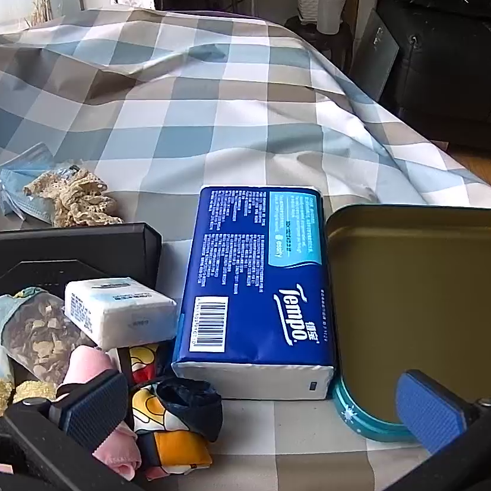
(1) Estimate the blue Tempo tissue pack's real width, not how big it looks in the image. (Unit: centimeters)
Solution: 9.1 cm.
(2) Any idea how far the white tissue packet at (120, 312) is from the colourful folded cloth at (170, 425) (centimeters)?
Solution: 7.1 cm.
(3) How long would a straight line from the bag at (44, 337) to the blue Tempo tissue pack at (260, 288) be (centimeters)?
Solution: 15.4 cm.
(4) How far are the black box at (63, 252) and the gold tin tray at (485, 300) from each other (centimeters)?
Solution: 34.6 cm.
